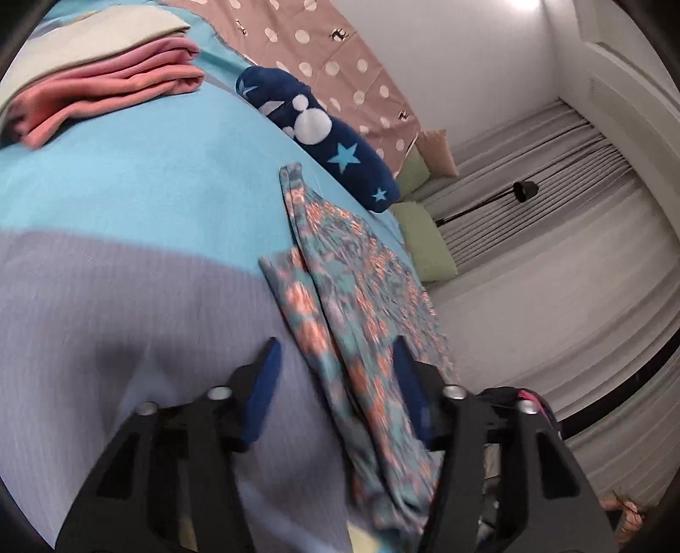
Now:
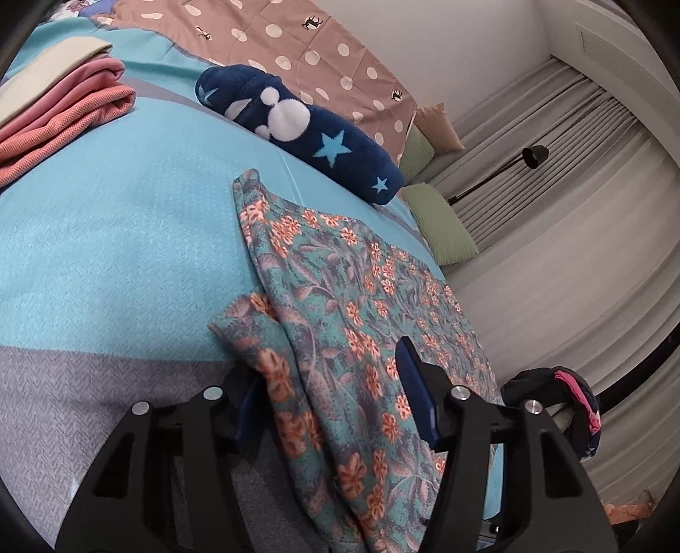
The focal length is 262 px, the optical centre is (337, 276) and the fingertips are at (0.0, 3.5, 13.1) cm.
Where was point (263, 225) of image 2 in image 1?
[303, 206]
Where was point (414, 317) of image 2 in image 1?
[397, 304]
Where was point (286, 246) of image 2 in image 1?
[315, 223]
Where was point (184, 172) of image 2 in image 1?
[247, 151]
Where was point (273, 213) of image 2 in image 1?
[306, 198]
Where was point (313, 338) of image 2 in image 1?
[333, 285]
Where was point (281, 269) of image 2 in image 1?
[313, 237]
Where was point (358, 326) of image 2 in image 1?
[363, 289]
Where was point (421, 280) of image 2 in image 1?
[404, 279]
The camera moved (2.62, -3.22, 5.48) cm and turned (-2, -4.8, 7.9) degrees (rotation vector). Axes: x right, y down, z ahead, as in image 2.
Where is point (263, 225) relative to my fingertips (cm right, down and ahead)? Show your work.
Same point in image 1: (303, 206)
Lens distortion: small
Without the rotation = (303, 206) rotated by (2, 4.8, -7.9) degrees = (315, 201)
Parallax in x = 315 - 263 = 52 px
Pixels from centre = 315 - 337 = -22 px
Depth = (focal length × move right - pixels from centre × move ahead) / parallax = (262 × 2.62 - (-22) × 5.48) / 52 = (686.44 - (-120.56)) / 52 = 807 / 52 = 15.5 cm
Right of the camera ≈ -4.6 cm
Down from the camera ≈ -3.1 cm
From the fingertips = (right, down, depth) - fingertips = (-4.6, -3.1, 15.5) - (0.0, 3.5, 13.1) = (-4.6, -6.6, 2.4) cm
Would the fingertips close on that exact spot? no
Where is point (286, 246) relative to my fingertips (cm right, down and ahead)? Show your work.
Same point in image 1: (315, 223)
Lens distortion: small
Without the rotation = (315, 223) rotated by (2, 4.8, -7.9) degrees = (329, 216)
Parallax in x = 329 - 286 = 43 px
Pixels from centre = 329 - 337 = -8 px
Depth = (focal length × move right - pixels from centre × move ahead) / parallax = (262 × 2.62 - (-8) × 5.48) / 43 = (686.44 - (-43.84)) / 43 = 730.28 / 43 = 17.0 cm
Right of the camera = (x - centre x) × depth / focal length = (286 - 337) × 17.0 / 262 = -3.3 cm
Down from the camera = (y - centre y) × depth / focal length = (246 - 276) × 17.0 / 262 = -1.9 cm
From the fingertips = (right, down, depth) - fingertips = (-3.3, -1.9, 17.0) - (0.0, 3.5, 13.1) = (-3.3, -5.4, 3.9) cm
Would the fingertips close on that exact spot? no
